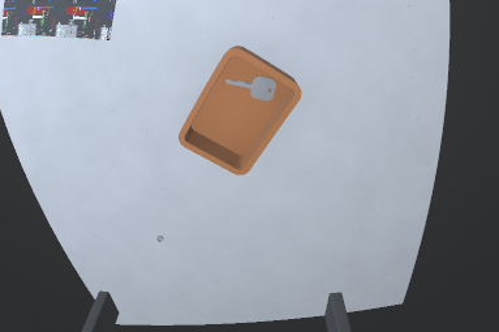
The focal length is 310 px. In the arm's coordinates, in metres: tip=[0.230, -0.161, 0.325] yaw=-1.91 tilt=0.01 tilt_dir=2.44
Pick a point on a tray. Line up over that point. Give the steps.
Tray: at (237, 112)
Where the gripper would land: (241, 115)
Offset right in the picture ~ -0.004 m
Offset up in the picture ~ 0.004 m
Picture right, in the arm's axes = (cos(yaw), sin(yaw)) = (cos(-1.91), sin(-1.91)) = (-0.333, -0.943)
Picture up, in the arm's axes = (-sin(yaw), cos(yaw)) = (0.943, -0.333)
Move = offset right * picture right + offset up * picture up = -0.004 * (-0.333, -0.943) + 0.004 * (0.943, -0.333) = (0.005, 0.002) m
New position = tip + move = (0.230, -0.161) + (0.005, 0.002) = (0.235, -0.159) m
Distance to move = sqrt(0.005**2 + 0.002**2) = 0.005 m
Already lined up (within 0.02 m)? 0.005 < 0.02, so yes
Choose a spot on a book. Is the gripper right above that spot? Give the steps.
Book: at (60, 9)
Where the gripper would land: (241, 115)
Offset right in the picture ~ -0.215 m
Offset up in the picture ~ 0.165 m
Picture right, in the arm's axes = (cos(yaw), sin(yaw)) = (cos(-1.91), sin(-1.91)) = (-0.333, -0.943)
Picture up, in the arm's axes = (-sin(yaw), cos(yaw)) = (0.943, -0.333)
Move = offset right * picture right + offset up * picture up = -0.215 * (-0.333, -0.943) + 0.165 * (0.943, -0.333) = (0.227, 0.148) m
New position = tip + move = (0.230, -0.161) + (0.227, 0.148) = (0.457, -0.013) m
Distance to move = sqrt(0.227**2 + 0.148**2) = 0.271 m
Lined up (within 0.02 m)? 0.271 >= 0.02, so no
